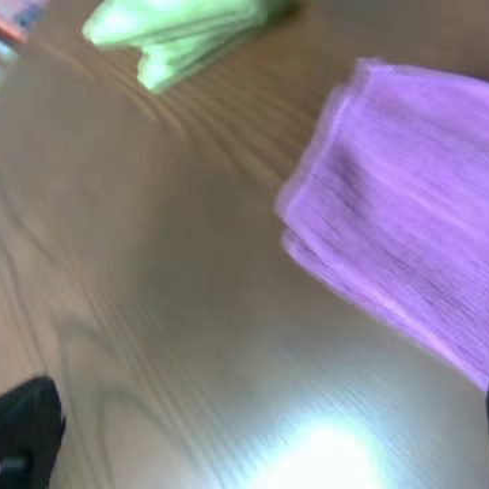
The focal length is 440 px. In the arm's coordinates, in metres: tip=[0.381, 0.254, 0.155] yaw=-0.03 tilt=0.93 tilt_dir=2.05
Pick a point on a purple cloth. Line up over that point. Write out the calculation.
Purple cloth: pixel (459, 203)
Spot straight below the gripper: (439, 404)
Offset right in the picture ~ 0.029 m
Offset up in the picture ~ 0.086 m
Picture right, in the arm's axes = (cos(yaw), sin(yaw)) = (cos(-0.03), sin(-0.03)) = (1.000, -0.030)
Picture up, in the arm's axes = (-sin(yaw), cos(yaw)) = (0.030, 1.000)
Move = offset right * picture right + offset up * picture up = 0.029 * (1.000, -0.030) + 0.086 * (0.030, 1.000) = (0.032, 0.085) m
New position = tip + move = (0.381, 0.254) + (0.032, 0.085) = (0.413, 0.339) m
Length of the move = sqrt(0.032**2 + 0.085**2) = 0.091 m
Already lined up (within 0.02 m)? 0.091 >= 0.02, so no
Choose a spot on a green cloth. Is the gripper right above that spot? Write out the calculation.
Green cloth: pixel (184, 31)
Spot straight below the gripper: (439, 404)
Offset right in the picture ~ -0.164 m
Offset up in the picture ~ 0.298 m
Picture right, in the arm's axes = (cos(yaw), sin(yaw)) = (cos(-0.03), sin(-0.03)) = (1.000, -0.030)
Picture up, in the arm's axes = (-sin(yaw), cos(yaw)) = (0.030, 1.000)
Move = offset right * picture right + offset up * picture up = -0.164 * (1.000, -0.030) + 0.298 * (0.030, 1.000) = (-0.155, 0.303) m
New position = tip + move = (0.381, 0.254) + (-0.155, 0.303) = (0.226, 0.557) m
Length of the move = sqrt((-0.155)**2 + 0.303**2) = 0.340 m
Lined up (within 0.02 m)? 0.340 >= 0.02, so no
